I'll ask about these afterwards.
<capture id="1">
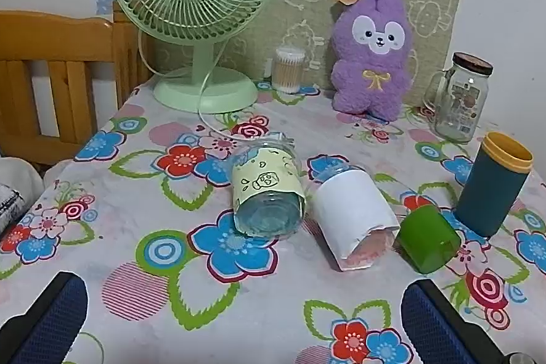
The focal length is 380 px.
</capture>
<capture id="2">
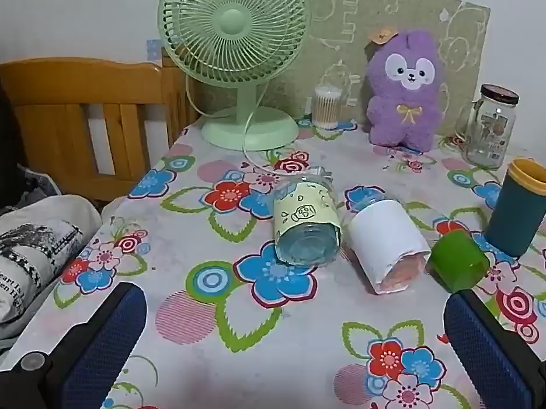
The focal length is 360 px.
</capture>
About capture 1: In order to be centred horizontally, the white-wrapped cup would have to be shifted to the left.
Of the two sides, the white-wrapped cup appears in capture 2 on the right.
